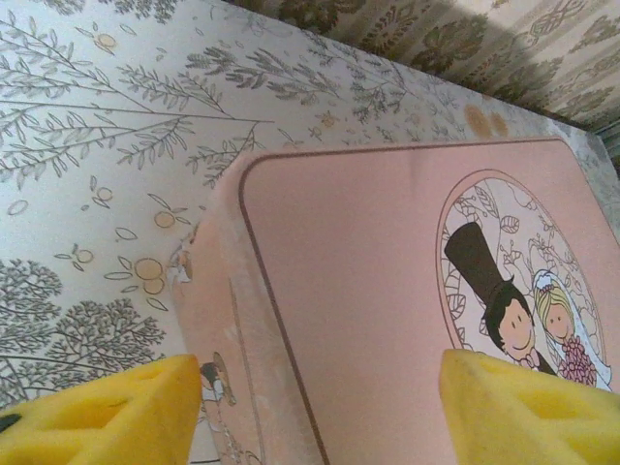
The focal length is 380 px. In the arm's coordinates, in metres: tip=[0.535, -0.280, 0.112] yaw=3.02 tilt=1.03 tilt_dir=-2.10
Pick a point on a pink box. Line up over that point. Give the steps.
Pink box: pixel (330, 273)
Spot straight below the gripper: (316, 371)
Gap right in the picture: about 0.004 m
Gap up in the picture: about 0.026 m
Picture right, in the arm's axes = (cos(yaw), sin(yaw)) = (cos(3.02), sin(3.02)) = (-0.993, 0.121)
Picture up, in the arm's axes = (-sin(yaw), cos(yaw)) = (-0.121, -0.993)
Move = gap right * picture right + gap up * picture up = 0.004 * (-0.993, 0.121) + 0.026 * (-0.121, -0.993) = (-0.007, -0.025) m
New position = tip + move = (0.535, -0.280) + (-0.007, -0.025) = (0.528, -0.305) m
Length of the move = sqrt((-0.007)^2 + (-0.025)^2) = 0.026 m
Already lined up (within 0.02 m)? 0.026 >= 0.02, so no
